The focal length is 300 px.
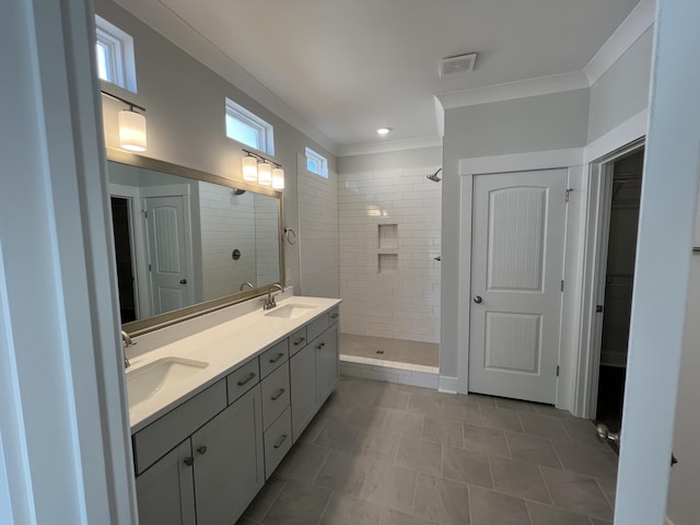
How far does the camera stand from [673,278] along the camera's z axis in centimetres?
47

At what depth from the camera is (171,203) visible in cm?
171

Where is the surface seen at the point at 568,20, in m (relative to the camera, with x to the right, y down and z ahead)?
(1.20, -1.33, 1.65)

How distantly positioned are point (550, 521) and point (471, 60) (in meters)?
2.70

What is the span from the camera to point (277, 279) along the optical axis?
2.70m

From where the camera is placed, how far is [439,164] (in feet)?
11.9

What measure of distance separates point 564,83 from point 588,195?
85 cm

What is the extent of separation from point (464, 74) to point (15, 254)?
259cm

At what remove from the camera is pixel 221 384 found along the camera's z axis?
4.33 feet

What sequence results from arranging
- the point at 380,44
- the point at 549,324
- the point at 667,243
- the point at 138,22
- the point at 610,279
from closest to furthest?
the point at 667,243 < the point at 138,22 < the point at 380,44 < the point at 549,324 < the point at 610,279

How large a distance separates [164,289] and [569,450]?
2758 millimetres

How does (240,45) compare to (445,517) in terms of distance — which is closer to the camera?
(445,517)

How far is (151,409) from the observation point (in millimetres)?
1031

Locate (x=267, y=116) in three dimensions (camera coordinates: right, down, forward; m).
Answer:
(-0.69, -1.22, 2.50)

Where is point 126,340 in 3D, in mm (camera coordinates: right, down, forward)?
(-996, 348, 1338)

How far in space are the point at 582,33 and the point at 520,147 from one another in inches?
29.7

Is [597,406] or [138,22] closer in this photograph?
[138,22]

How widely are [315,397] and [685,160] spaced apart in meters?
2.28

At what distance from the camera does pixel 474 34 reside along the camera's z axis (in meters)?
1.76

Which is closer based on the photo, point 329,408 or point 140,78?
point 140,78

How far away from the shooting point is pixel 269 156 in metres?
2.56

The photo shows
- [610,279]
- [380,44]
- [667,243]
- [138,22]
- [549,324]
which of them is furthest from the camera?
[610,279]

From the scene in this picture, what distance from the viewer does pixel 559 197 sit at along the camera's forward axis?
2.32 meters
